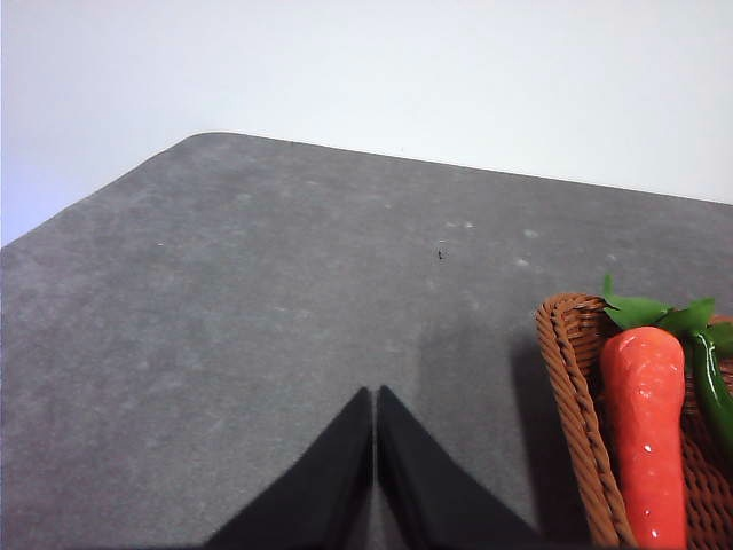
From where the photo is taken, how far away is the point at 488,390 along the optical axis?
335 millimetres

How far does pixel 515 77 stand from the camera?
677 mm

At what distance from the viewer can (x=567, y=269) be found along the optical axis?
1.631 feet

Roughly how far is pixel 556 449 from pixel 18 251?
0.414m

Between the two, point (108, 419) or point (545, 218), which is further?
point (545, 218)

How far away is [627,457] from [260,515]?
21.8 centimetres

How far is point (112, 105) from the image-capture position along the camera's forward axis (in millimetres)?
748

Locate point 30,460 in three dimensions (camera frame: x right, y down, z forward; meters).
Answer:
(-0.168, 0.089, 0.250)

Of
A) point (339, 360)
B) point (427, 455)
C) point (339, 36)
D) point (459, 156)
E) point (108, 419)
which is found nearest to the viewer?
point (427, 455)

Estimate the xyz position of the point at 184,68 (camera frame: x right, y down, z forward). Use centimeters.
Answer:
(-26.7, -28.0, 71.1)

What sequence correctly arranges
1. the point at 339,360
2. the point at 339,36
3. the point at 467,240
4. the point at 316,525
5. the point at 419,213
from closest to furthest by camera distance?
1. the point at 316,525
2. the point at 339,360
3. the point at 467,240
4. the point at 419,213
5. the point at 339,36

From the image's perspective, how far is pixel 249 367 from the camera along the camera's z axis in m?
0.326

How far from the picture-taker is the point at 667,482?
22.9 centimetres

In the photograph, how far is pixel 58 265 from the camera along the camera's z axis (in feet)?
1.305

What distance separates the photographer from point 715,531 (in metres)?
0.247

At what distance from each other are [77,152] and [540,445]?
0.787m

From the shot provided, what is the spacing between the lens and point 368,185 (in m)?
0.636

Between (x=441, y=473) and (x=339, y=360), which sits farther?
(x=339, y=360)

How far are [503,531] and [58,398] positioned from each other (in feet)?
0.955

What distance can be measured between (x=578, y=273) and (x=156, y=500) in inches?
15.67

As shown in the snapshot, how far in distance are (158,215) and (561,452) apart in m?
0.398

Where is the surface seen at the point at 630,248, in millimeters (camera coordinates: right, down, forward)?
(266, -28, 558)

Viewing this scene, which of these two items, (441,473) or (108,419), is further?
(108,419)
